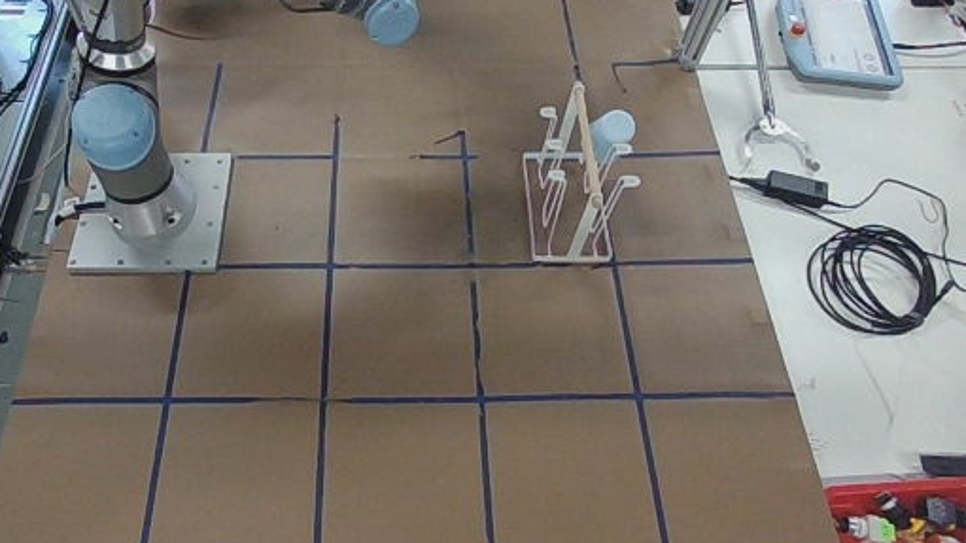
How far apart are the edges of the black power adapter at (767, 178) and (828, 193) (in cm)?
11.1
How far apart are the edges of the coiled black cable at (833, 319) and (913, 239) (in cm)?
23.3
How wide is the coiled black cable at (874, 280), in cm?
20.2
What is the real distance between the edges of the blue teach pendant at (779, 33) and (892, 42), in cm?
23.5
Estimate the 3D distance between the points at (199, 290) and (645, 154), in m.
0.840
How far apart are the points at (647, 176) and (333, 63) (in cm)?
65.7
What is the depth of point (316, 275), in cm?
117.3
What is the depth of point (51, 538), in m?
0.964
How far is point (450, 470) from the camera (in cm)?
100.8
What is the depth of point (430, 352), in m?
1.101
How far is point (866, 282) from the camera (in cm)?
121.5
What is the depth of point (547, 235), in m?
1.191
